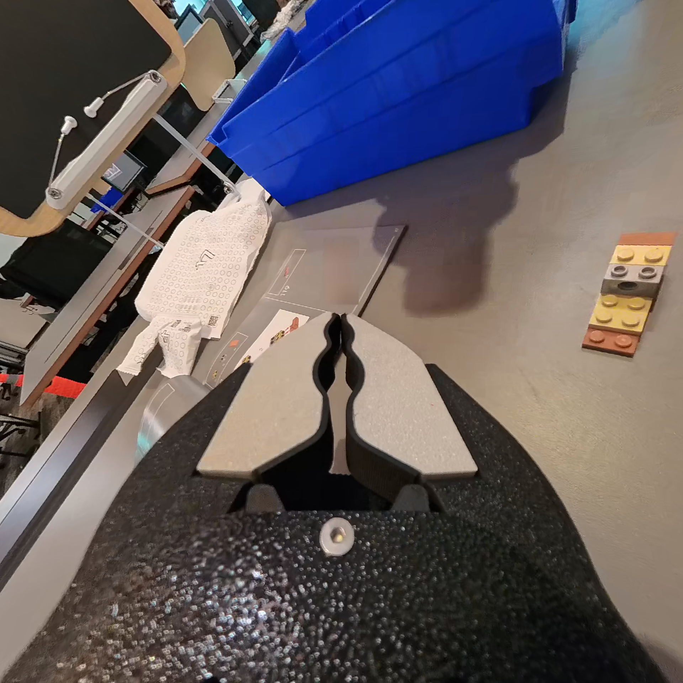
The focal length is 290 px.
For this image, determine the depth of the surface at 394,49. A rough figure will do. ~18cm.
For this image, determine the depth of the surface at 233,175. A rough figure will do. ~183cm.
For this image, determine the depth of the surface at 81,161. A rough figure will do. ~34cm.
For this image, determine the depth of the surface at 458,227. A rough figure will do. ~19cm.
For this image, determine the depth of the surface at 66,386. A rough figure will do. ~242cm.
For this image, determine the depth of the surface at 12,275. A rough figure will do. ~204cm.
